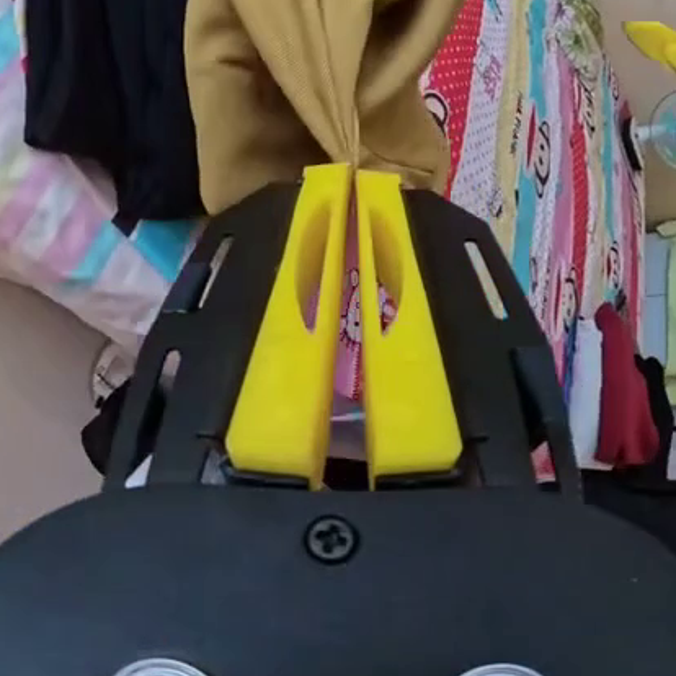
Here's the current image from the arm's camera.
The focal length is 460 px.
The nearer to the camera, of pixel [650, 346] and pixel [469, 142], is pixel [469, 142].
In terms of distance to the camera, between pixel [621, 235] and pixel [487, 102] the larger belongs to pixel [621, 235].
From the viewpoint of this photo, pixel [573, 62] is 108.8 centimeters away.
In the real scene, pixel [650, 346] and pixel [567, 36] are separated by 181.3 centimeters, point to point.
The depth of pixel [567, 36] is 103.9 centimeters.
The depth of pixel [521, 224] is 78.6 centimeters.
